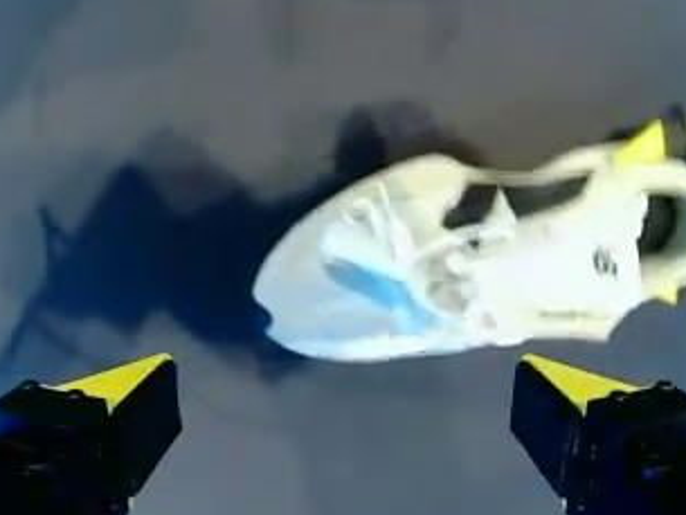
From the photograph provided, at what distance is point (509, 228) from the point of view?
22.3 centimetres

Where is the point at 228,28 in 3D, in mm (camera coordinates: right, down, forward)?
(-77, -149, 282)

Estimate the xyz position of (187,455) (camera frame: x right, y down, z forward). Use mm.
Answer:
(-124, 164, 349)

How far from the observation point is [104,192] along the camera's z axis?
30.5 centimetres

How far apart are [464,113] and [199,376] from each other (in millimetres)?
263

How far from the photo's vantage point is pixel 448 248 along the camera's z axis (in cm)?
22.6

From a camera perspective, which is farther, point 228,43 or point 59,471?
point 228,43

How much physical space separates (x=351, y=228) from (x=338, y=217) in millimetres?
12

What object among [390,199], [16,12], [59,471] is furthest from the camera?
[16,12]

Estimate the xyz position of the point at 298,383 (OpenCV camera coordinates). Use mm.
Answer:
(-32, 91, 333)

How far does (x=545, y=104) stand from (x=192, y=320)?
0.29 meters

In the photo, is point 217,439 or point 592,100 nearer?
point 592,100

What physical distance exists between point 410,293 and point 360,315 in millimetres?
34

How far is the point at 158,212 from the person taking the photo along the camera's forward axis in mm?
308

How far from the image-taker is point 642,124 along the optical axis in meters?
0.29

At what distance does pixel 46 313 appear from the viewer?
0.33m

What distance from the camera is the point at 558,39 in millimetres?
282

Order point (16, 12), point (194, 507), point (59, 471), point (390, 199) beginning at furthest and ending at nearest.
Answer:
point (194, 507), point (16, 12), point (390, 199), point (59, 471)

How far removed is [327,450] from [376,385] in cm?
6.9

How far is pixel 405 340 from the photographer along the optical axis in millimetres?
248

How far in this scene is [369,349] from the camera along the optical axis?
10.27 inches

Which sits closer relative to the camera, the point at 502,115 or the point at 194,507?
the point at 502,115

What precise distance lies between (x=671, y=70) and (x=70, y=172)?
46.3cm
